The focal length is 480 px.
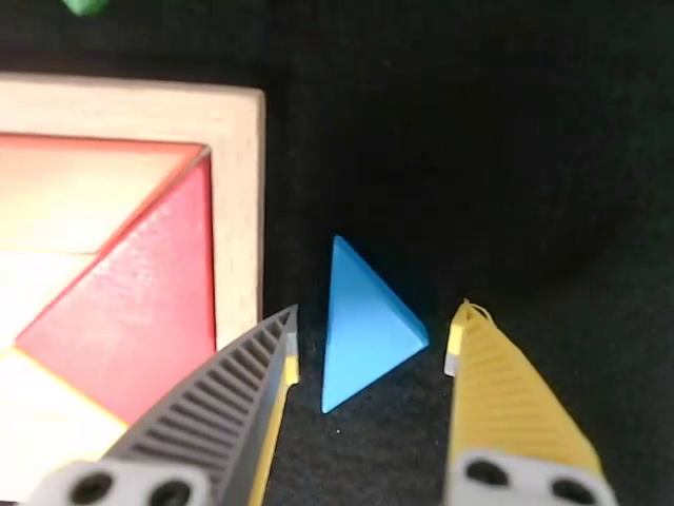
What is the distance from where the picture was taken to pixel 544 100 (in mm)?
101

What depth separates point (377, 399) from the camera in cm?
13.8

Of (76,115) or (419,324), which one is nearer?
(76,115)

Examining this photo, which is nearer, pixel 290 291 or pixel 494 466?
pixel 494 466

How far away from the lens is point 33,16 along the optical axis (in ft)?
0.307

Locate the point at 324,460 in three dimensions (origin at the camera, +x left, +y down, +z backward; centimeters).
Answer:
(0.0, 6.6, -14.9)

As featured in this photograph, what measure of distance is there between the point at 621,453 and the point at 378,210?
11.3cm

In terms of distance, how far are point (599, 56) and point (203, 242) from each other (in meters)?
0.091

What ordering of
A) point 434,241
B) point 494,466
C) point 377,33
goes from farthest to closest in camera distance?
1. point 434,241
2. point 377,33
3. point 494,466

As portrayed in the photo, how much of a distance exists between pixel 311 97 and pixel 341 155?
14 millimetres

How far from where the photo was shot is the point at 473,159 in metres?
0.107

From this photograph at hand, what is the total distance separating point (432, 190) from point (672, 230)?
0.195 ft

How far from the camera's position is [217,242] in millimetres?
108

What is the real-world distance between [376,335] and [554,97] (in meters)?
0.068

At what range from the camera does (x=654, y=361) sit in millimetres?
132

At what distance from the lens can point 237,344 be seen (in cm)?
10.7

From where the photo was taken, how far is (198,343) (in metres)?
0.120

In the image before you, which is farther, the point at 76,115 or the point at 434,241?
the point at 434,241

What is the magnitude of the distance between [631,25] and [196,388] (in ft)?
0.367

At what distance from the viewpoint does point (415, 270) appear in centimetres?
11.9

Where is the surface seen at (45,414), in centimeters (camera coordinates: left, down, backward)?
(8.0, 4.8, -13.7)

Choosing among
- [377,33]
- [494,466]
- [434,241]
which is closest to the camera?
[494,466]

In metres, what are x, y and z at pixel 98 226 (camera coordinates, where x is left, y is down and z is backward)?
(0.050, -0.005, -0.106)
